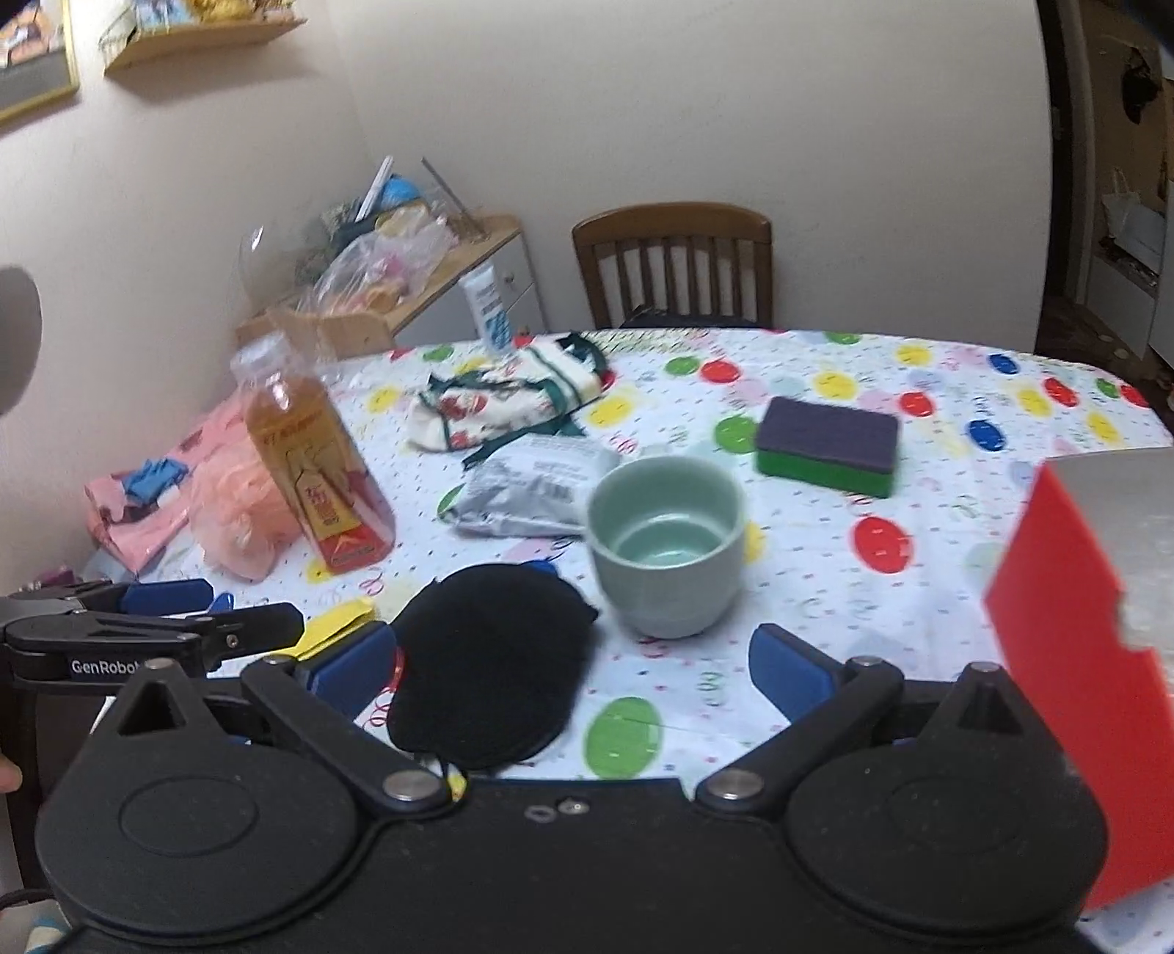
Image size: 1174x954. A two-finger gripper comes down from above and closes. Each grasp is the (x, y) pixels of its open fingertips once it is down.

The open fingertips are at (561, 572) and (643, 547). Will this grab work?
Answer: Yes

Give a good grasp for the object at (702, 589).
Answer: [[586, 558], [752, 536]]

